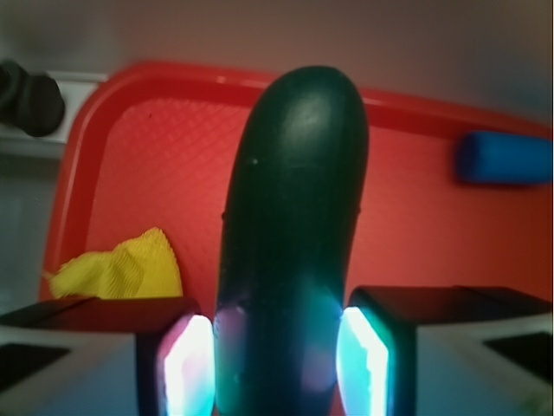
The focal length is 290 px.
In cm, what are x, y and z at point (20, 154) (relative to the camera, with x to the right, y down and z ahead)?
(-21.1, -5.0, 23.1)

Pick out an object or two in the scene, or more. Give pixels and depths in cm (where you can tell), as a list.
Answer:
- plastic pickle (294, 217)
- red tray (173, 147): 21.3 cm

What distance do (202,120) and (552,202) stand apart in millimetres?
287

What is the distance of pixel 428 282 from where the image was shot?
7.98 inches

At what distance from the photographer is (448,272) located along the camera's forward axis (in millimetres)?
203

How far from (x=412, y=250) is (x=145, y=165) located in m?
0.21

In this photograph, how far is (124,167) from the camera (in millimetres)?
212

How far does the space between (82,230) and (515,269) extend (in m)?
0.33

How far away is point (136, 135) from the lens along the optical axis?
0.702 ft

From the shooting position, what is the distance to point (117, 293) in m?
0.18

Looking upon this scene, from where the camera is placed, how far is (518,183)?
0.658 ft

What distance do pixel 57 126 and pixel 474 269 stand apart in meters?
0.35

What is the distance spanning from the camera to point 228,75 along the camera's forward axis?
208mm

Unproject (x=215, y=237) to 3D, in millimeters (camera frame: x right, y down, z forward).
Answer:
(-35, 18, 207)

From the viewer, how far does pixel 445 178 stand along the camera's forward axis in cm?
20.8
